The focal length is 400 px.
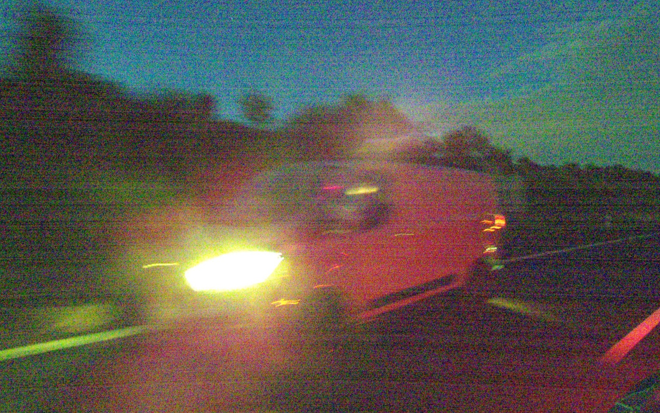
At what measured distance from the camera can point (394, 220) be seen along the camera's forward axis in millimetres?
4696

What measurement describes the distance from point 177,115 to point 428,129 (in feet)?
117

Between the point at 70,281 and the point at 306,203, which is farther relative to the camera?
the point at 70,281

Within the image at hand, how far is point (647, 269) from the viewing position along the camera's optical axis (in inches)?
401

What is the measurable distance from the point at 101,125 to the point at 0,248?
294 inches

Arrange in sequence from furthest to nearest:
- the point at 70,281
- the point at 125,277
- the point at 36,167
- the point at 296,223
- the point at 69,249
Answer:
the point at 36,167, the point at 69,249, the point at 125,277, the point at 70,281, the point at 296,223

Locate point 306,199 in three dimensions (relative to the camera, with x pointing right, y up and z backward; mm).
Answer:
(-272, 81, -4599)

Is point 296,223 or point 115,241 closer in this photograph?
point 296,223

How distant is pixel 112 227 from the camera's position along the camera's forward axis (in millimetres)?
11424

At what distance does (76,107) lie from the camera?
14266mm

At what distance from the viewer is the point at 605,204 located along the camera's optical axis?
166 feet

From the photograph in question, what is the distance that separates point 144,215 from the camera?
1317 cm

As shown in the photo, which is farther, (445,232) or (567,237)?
(567,237)

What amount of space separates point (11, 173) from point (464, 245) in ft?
47.6

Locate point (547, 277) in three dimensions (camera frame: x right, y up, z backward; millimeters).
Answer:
(4585, -1442, -8766)

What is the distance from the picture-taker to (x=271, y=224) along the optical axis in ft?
13.9

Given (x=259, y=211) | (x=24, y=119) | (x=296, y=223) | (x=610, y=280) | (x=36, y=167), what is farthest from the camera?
(x=24, y=119)

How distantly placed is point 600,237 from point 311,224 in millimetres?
21131

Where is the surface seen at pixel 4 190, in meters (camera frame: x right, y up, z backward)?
(-9.71, 0.45, -11.39)

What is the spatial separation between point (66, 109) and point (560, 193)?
42912mm

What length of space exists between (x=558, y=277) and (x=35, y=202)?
14.0 m

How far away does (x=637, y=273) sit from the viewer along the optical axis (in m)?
9.50

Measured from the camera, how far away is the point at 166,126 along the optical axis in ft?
56.7
